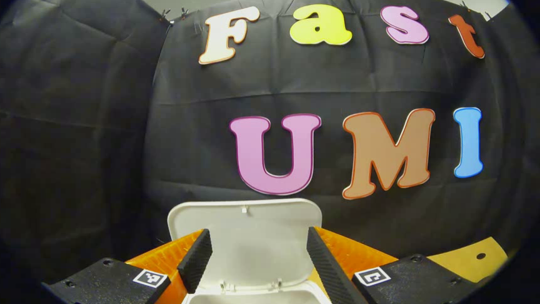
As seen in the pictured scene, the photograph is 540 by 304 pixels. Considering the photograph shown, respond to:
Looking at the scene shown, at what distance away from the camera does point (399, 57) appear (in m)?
0.512

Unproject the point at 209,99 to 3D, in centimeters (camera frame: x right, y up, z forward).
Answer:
(-23.3, 22.7, 71.4)

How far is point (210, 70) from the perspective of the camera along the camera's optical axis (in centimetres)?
70.7

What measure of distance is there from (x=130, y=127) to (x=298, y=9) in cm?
89.9

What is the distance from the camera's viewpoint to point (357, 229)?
63.0cm

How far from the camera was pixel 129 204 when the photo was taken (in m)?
0.616

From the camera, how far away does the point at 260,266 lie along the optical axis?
0.812ft

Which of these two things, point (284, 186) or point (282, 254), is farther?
point (284, 186)

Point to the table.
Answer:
(460, 264)

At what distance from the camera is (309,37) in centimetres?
61.3

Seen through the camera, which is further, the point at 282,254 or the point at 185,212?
the point at 282,254

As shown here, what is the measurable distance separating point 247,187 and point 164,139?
0.444 m

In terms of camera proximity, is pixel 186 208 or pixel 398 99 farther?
pixel 398 99

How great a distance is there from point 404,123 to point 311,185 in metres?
0.391

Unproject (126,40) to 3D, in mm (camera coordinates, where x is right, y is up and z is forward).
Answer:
(-582, 500, 518)

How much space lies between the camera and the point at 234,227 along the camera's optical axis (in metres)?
0.226

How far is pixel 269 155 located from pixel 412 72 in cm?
61.2

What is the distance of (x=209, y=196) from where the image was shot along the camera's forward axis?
753 mm
